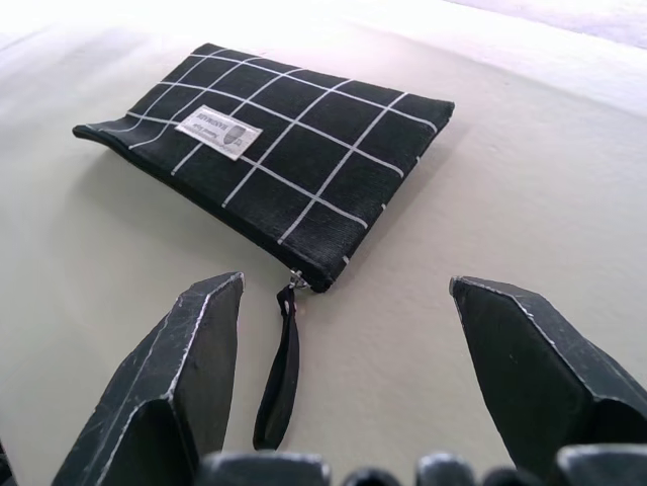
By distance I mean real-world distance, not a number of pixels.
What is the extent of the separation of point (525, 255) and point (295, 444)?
12.1 cm

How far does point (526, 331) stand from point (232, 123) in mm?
208

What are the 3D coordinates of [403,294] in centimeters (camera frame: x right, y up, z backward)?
(3.7, -2.2, -17.4)

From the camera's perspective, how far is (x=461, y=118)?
0.217 m

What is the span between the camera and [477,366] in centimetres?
8.7

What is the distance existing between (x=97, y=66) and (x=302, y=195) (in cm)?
27.9

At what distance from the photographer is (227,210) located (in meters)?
0.202

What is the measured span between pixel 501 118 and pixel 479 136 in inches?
0.67

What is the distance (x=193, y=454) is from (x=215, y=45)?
330mm

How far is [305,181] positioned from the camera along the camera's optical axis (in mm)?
202

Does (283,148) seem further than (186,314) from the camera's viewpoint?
Yes

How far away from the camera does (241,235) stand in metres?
0.211

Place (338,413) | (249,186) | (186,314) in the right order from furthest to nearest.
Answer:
(249,186)
(338,413)
(186,314)

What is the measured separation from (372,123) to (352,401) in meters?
0.141

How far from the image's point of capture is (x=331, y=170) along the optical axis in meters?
0.203

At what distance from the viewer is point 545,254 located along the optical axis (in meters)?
0.168

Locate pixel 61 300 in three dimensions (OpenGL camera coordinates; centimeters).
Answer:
(-13.8, -3.1, -21.2)

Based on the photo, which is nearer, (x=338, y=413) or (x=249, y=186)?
(x=338, y=413)

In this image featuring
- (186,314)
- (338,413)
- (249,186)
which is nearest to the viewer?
(186,314)

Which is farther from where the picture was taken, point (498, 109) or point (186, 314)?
point (498, 109)

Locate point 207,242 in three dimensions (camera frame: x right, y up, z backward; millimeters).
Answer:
(-59, 0, -214)

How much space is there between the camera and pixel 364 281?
181mm

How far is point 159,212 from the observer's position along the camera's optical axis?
0.766 ft
